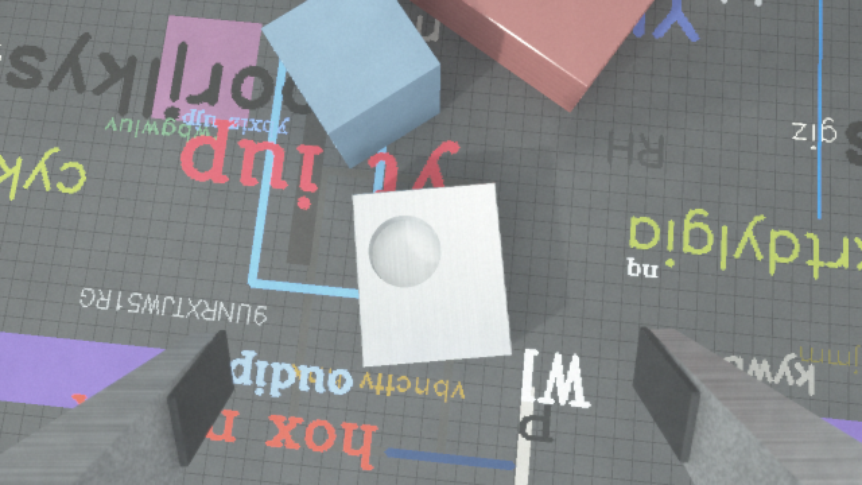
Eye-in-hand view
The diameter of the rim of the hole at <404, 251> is 30 mm.
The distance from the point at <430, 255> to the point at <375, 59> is 82 mm.
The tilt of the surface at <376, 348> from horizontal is 0°.
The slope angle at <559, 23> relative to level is 0°.
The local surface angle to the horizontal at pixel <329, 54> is 0°.
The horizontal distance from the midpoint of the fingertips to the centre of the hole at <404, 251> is 38 mm.
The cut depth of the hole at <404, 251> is 12 mm.
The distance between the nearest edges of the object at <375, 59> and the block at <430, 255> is 18 mm.
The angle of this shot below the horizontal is 83°.
